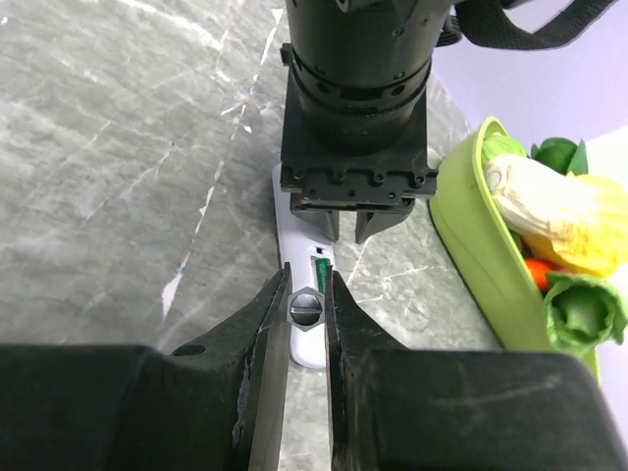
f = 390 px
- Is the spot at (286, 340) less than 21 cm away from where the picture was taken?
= Yes
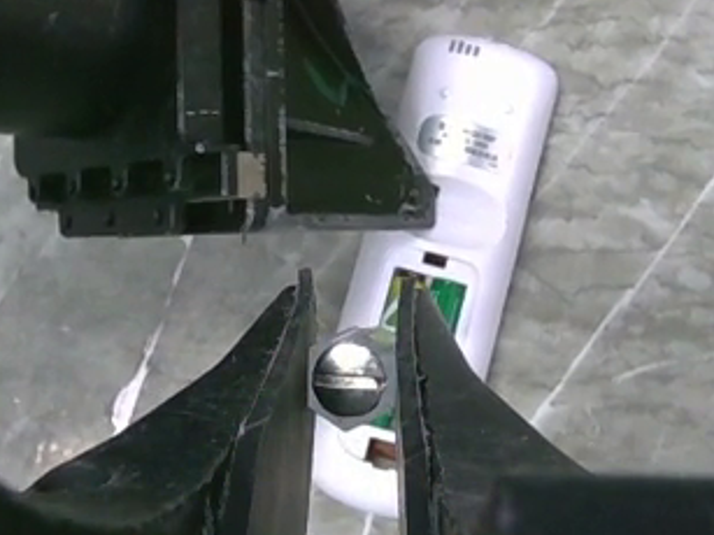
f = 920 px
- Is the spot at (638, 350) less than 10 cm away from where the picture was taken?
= No
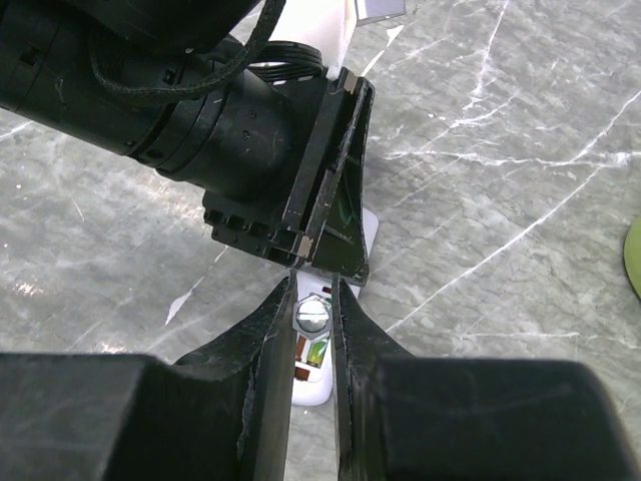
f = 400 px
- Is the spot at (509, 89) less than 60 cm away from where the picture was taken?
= Yes
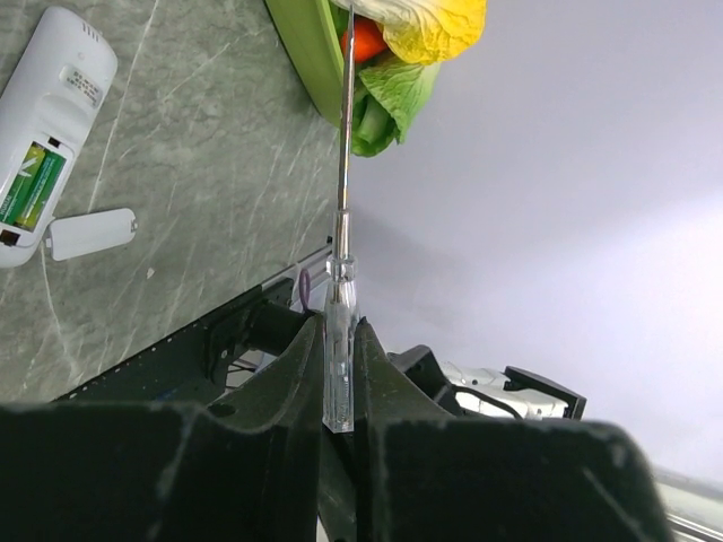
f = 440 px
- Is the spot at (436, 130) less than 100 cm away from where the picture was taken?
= Yes
